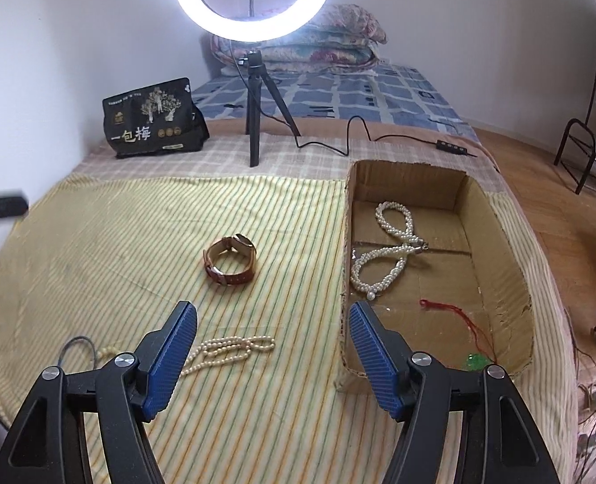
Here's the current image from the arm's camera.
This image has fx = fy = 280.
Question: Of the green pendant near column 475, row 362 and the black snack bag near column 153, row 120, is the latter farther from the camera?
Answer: yep

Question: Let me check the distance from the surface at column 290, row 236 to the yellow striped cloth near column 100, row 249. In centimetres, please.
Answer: around 27.1 centimetres

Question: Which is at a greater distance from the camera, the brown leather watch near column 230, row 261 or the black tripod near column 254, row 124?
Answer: the black tripod

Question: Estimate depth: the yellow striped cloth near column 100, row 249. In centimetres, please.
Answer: around 31.8 centimetres

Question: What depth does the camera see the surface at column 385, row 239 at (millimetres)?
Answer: around 308 millimetres

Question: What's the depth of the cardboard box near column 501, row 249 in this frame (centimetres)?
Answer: around 23.1 centimetres

